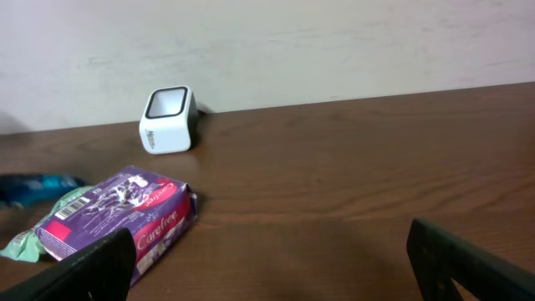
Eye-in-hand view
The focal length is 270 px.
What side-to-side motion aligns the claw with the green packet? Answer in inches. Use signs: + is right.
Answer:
-10.7
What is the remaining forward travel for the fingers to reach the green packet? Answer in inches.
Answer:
6.2
